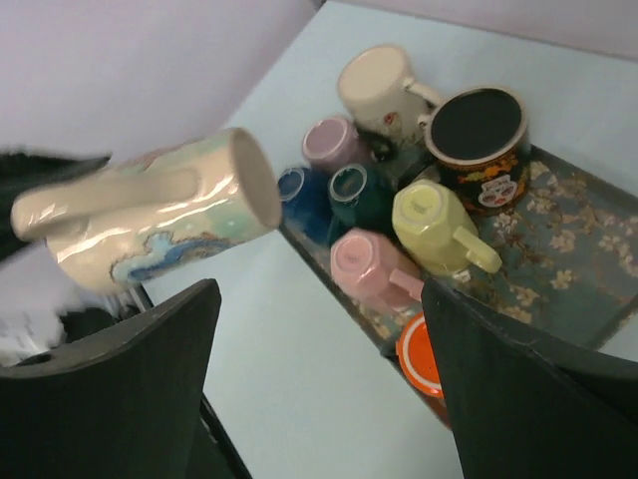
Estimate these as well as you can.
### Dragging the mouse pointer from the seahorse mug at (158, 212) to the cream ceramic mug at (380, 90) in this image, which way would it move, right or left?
right

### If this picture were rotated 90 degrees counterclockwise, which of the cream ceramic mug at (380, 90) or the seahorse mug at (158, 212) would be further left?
the cream ceramic mug

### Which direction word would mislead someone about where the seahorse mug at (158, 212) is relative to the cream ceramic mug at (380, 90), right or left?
right

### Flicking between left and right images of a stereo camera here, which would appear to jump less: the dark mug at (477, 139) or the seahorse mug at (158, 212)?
the dark mug

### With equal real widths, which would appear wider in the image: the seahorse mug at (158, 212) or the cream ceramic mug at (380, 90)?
the seahorse mug

